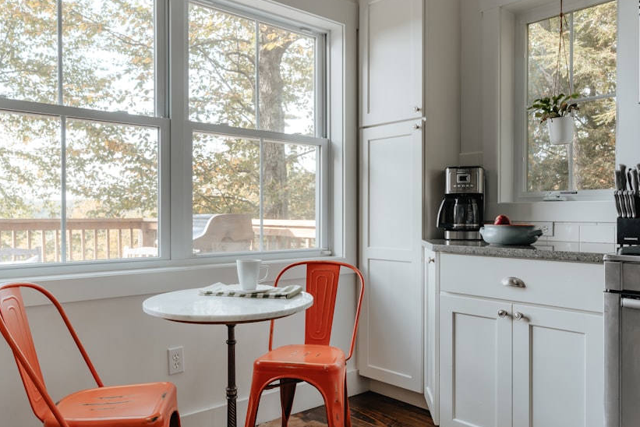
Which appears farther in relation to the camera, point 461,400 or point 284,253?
point 284,253

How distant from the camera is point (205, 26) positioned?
8.72ft

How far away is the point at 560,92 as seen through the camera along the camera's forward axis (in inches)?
105

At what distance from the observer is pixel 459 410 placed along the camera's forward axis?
222 centimetres

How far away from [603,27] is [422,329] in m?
1.79

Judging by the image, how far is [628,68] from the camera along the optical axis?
228cm

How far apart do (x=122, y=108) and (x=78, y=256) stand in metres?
0.70

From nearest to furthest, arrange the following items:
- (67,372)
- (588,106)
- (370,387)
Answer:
(67,372) < (588,106) < (370,387)

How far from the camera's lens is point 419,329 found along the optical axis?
275 centimetres

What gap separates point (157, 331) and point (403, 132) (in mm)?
1641

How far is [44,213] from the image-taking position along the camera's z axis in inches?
86.0

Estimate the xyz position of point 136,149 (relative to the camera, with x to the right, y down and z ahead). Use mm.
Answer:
(-857, -296, 2419)

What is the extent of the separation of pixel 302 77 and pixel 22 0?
1471mm

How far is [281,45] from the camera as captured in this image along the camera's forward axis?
2.98 m

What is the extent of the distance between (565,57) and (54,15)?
2.46m

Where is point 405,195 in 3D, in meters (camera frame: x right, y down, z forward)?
(0.48, -0.10, 2.84)

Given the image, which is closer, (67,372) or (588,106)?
(67,372)

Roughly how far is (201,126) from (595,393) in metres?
2.07

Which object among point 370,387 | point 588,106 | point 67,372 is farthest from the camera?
point 370,387

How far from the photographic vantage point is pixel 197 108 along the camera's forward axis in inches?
103

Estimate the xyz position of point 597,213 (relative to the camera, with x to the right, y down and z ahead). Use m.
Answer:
(1.32, 0.00, 2.38)

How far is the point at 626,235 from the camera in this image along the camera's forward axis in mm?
1984
